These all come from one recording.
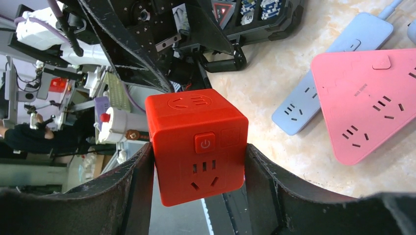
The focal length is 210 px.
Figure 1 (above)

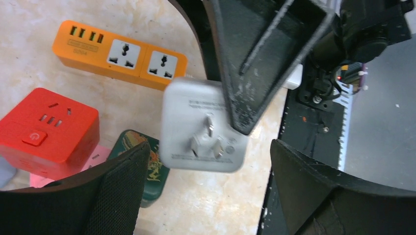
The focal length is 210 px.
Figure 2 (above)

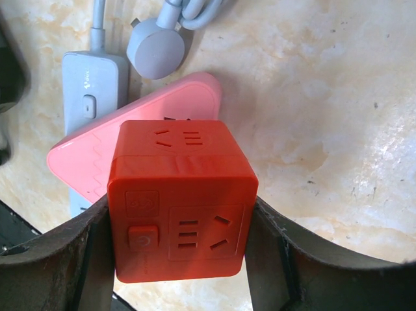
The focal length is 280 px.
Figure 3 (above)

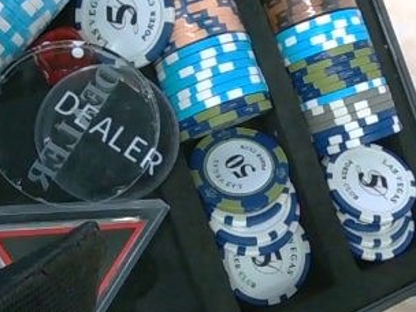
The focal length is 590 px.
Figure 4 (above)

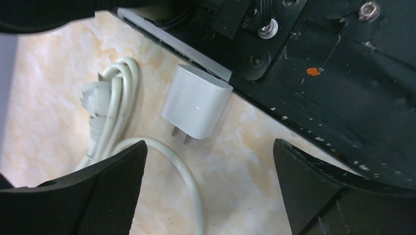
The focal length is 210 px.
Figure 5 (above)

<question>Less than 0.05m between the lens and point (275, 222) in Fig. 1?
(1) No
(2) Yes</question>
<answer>1</answer>
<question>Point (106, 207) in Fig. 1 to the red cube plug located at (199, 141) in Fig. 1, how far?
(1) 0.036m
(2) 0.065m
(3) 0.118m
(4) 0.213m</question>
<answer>2</answer>
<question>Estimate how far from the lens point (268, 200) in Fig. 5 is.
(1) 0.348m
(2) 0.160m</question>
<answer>2</answer>
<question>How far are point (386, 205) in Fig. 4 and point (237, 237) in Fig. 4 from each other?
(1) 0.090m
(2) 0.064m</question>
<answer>2</answer>
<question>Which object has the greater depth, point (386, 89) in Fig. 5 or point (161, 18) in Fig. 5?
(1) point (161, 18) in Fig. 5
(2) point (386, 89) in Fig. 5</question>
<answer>1</answer>
